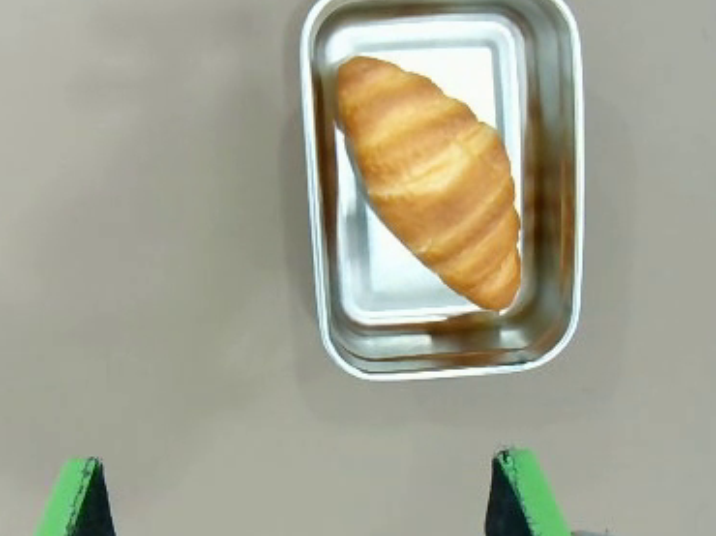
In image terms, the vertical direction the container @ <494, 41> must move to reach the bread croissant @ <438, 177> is down.
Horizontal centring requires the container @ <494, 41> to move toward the left.
